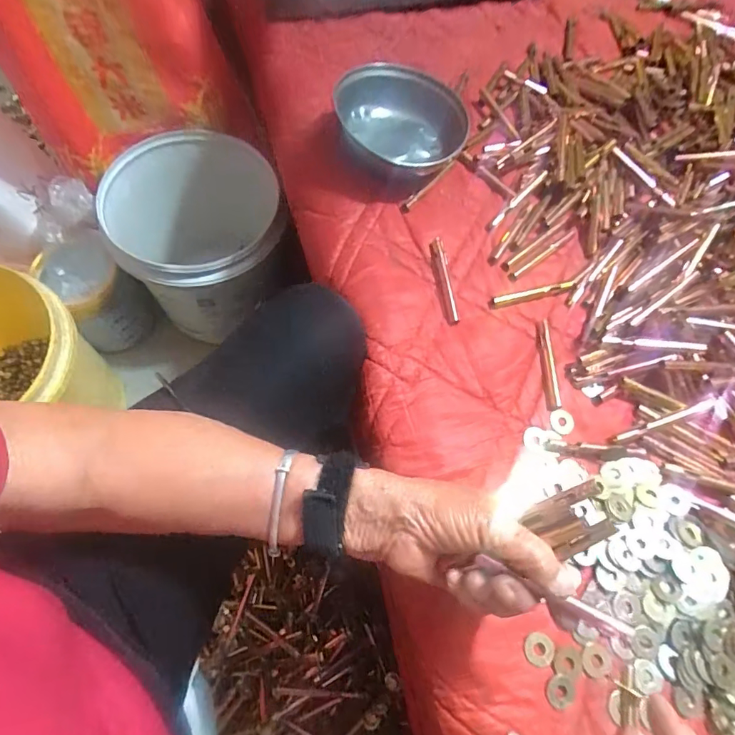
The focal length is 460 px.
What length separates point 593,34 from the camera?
0.614 metres

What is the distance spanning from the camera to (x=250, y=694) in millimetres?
574

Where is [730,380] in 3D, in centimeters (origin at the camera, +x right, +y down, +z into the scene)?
(32.4, 1.2, 41.3)

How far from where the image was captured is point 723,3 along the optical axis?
67.5 centimetres

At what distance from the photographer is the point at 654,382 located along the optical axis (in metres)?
0.429

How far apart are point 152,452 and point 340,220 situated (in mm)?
294

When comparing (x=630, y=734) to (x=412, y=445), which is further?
(x=412, y=445)

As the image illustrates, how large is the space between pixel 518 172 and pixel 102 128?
683mm

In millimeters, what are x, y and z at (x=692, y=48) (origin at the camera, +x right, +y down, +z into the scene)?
(416, -408, 590)

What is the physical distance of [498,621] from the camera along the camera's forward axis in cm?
33.9

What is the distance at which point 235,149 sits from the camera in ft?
2.530

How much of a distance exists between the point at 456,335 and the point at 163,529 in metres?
0.286

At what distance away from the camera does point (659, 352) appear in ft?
1.363

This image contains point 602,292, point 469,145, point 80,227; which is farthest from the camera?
point 80,227

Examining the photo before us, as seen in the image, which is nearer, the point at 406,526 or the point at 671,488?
the point at 406,526

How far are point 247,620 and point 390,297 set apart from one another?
46.8 cm

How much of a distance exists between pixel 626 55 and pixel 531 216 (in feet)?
1.038

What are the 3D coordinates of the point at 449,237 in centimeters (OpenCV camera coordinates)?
(8.3, -13.2, 47.1)

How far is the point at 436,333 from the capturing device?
1.417ft

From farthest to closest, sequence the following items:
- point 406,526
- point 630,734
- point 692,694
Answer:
1. point 692,694
2. point 406,526
3. point 630,734

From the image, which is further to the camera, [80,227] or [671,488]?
[80,227]

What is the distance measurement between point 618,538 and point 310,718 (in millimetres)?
423

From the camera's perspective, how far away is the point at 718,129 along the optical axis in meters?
0.543
